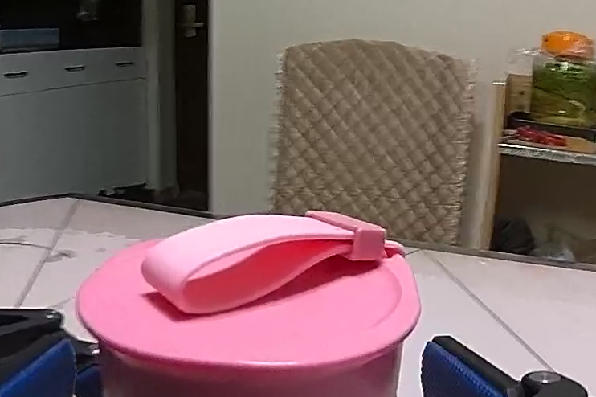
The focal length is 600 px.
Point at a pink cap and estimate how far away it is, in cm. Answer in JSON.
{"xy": [248, 368], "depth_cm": 11.7}
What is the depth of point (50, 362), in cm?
12.4
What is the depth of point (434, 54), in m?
1.132
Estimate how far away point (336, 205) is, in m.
1.239
